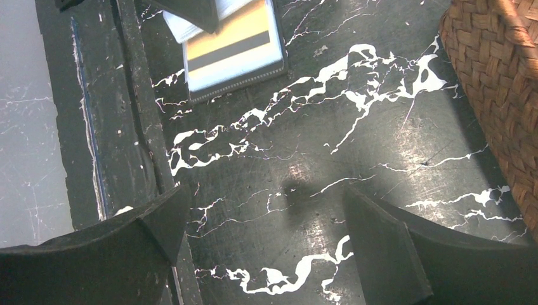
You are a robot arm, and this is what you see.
Q: How far ahead along the tool axis is the brown wicker basket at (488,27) from the TCP (cm)?
A: 5.4
Q: How far to the left or right of where the gripper is pointing is the brown wicker basket (cm)? Use signs: + is left.
A: -11.2
